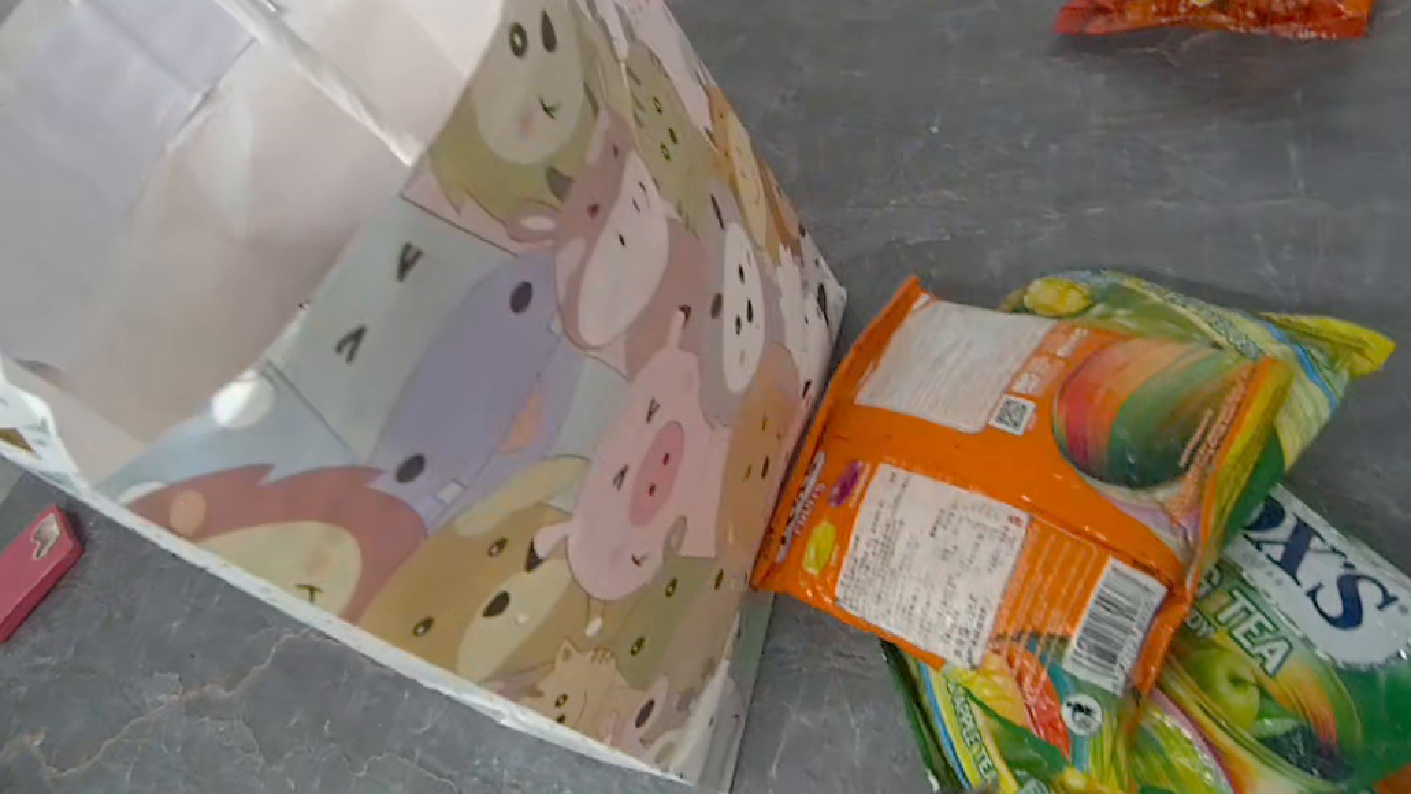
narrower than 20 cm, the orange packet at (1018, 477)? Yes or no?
yes
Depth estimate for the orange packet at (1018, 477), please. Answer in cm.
29.3
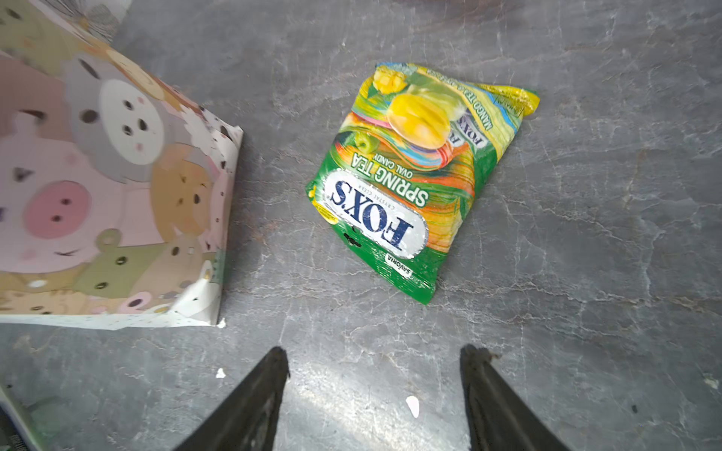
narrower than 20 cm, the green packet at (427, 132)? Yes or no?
yes
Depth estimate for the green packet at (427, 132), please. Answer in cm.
18.0
